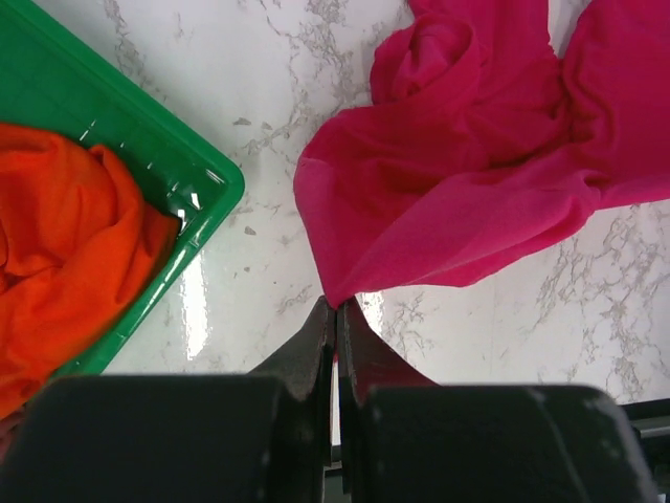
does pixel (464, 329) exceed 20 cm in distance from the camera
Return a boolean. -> True
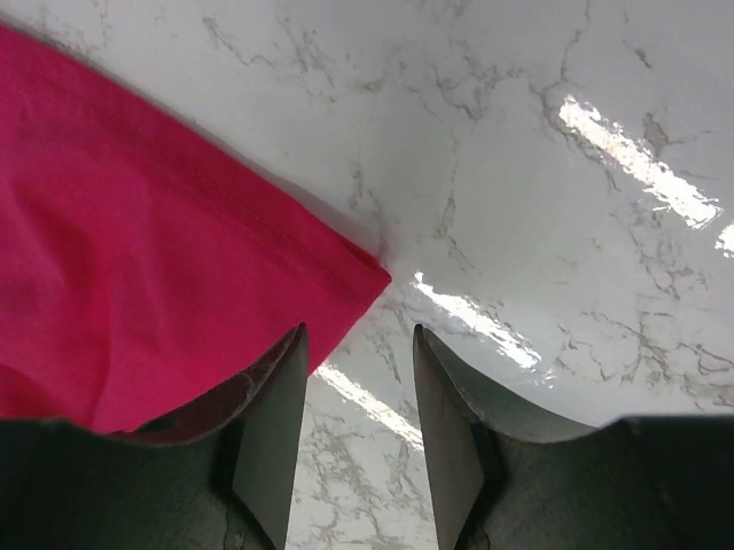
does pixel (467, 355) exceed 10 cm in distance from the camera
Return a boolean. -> True
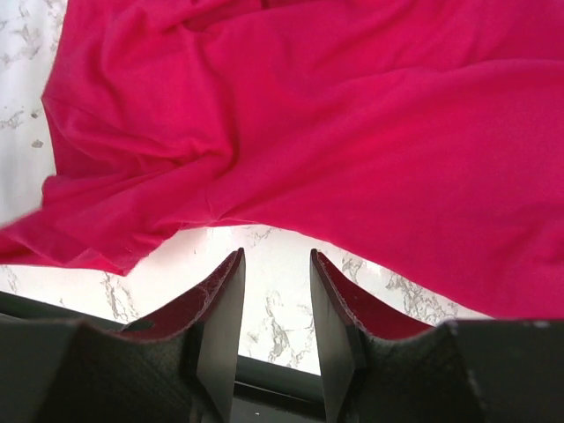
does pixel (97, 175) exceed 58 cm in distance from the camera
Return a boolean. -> False
